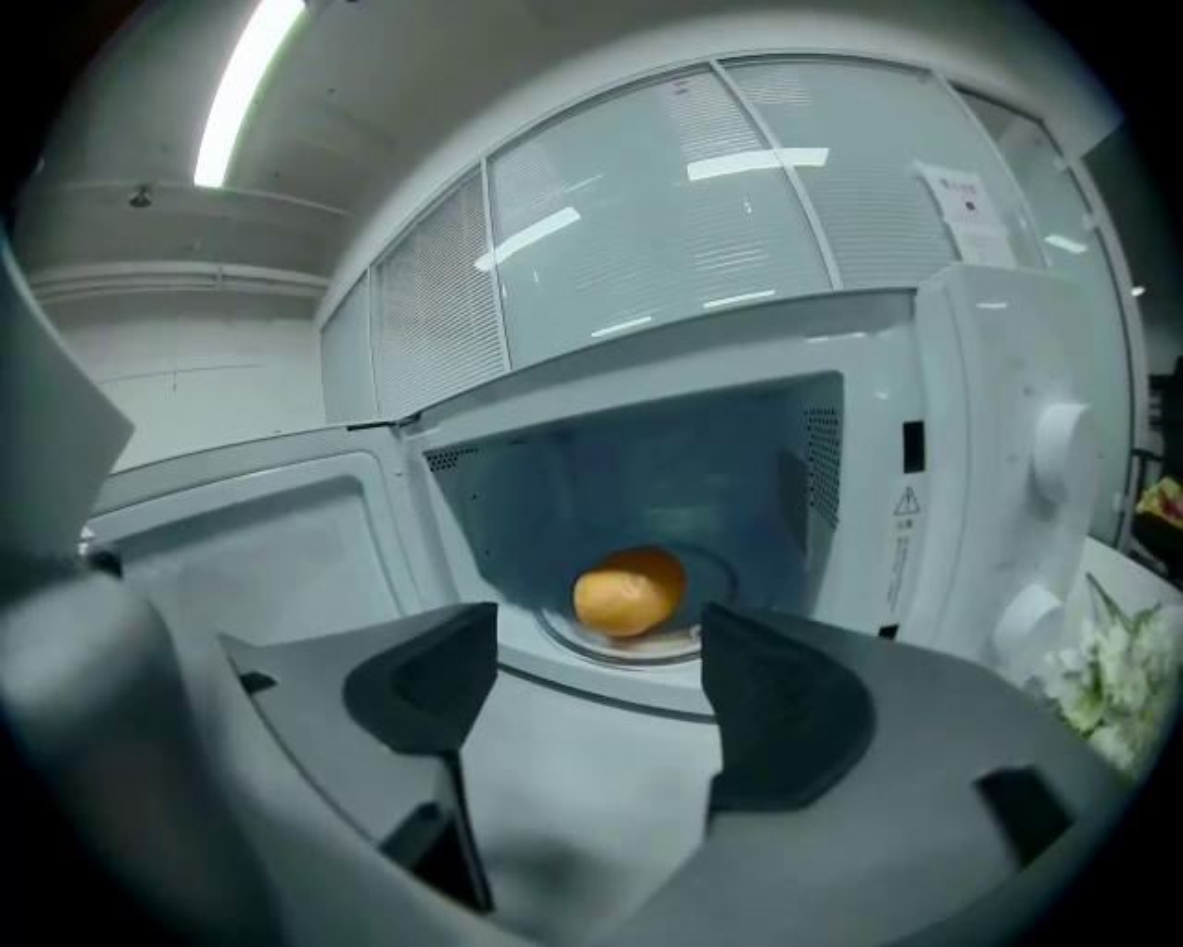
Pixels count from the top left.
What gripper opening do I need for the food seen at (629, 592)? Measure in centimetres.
Probably around 8.6 centimetres.
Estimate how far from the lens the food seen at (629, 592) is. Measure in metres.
About 0.184 metres.
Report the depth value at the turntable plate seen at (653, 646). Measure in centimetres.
18.6 centimetres.
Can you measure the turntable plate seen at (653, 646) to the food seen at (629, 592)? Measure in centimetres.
I'd say 5.0 centimetres.
